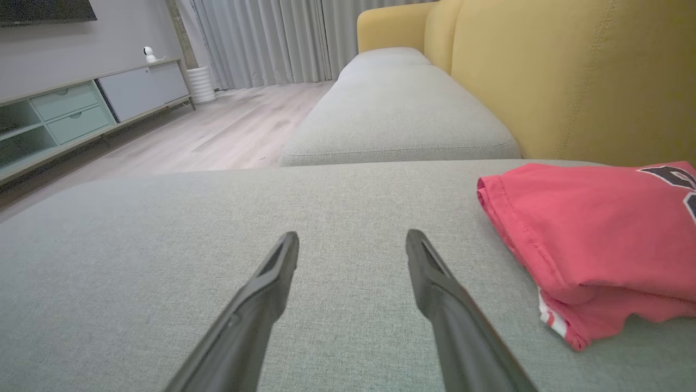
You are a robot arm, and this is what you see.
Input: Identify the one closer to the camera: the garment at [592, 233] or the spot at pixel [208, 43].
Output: the garment at [592, 233]
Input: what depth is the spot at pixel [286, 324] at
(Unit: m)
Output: 0.203 m
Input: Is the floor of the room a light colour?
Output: Yes, the floor is light.
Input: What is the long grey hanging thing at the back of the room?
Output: A curtain
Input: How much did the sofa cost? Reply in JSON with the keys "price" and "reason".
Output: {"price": null, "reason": "The photo does not show what the sofa cost."}
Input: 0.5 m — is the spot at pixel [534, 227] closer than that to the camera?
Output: yes
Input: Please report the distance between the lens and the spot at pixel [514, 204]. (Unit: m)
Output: 0.237 m
